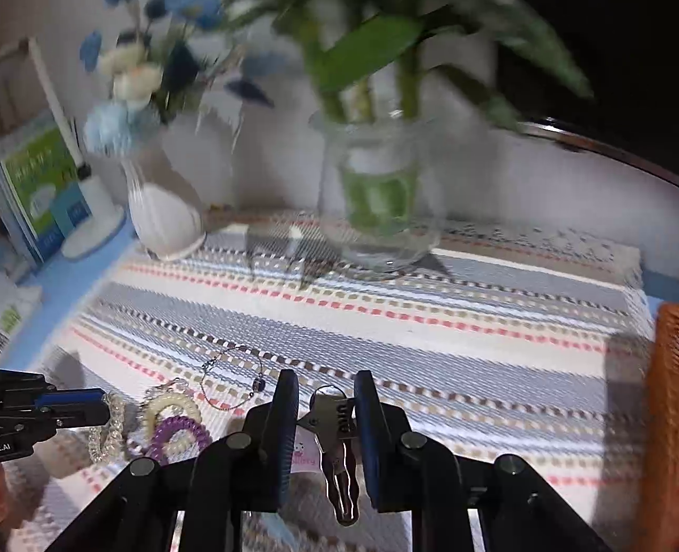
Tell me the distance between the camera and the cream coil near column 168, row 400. I'd say 0.238m.
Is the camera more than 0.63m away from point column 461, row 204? no
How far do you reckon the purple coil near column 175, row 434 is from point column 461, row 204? Roughly 0.377m.
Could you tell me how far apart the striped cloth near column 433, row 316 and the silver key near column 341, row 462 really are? They're about 0.196m apart.
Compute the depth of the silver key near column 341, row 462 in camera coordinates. Roughly 0.107m from the viewpoint.
